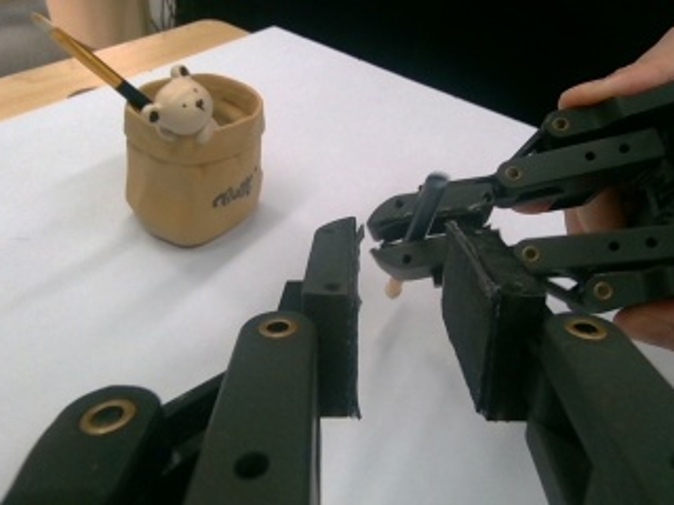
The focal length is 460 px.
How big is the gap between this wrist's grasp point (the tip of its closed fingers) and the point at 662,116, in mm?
96

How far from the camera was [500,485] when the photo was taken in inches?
8.21

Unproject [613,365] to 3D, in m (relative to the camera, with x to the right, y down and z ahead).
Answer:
(0.038, 0.015, 0.061)

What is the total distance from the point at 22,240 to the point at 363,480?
9.22 inches

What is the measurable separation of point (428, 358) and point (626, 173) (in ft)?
0.48

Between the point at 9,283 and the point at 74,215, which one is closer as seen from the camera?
the point at 9,283

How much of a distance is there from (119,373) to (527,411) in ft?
0.66

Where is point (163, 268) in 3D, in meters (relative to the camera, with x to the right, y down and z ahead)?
(-0.102, 0.009, 0.273)

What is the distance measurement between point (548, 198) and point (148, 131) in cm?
19.5

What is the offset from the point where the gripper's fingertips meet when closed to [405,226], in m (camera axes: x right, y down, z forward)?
(0.009, -0.011, 0.042)

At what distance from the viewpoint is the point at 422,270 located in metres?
0.15

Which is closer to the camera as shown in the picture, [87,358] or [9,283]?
[87,358]

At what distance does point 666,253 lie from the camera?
123 millimetres

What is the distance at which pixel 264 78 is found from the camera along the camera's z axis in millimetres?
468

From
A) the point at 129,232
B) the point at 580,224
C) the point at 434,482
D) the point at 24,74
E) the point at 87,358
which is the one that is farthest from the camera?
the point at 24,74

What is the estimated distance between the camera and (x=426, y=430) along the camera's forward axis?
8.77 inches

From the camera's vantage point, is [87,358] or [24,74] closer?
[87,358]

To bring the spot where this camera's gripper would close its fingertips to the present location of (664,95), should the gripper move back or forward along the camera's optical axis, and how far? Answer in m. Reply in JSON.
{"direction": "forward", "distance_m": 0.018}

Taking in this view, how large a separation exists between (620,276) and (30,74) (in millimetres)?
523

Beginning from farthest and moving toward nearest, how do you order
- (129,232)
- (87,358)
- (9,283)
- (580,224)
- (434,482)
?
(129,232)
(9,283)
(87,358)
(434,482)
(580,224)

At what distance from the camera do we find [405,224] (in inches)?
6.02

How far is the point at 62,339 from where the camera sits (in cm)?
23.1

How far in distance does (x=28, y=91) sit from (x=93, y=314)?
29.7 centimetres

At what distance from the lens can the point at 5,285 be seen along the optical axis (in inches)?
9.81

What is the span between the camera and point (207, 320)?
25.1cm

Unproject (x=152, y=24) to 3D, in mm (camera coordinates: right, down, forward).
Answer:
(-682, -848, 1715)

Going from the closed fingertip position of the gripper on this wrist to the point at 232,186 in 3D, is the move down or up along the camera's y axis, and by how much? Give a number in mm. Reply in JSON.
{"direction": "up", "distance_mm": 41}
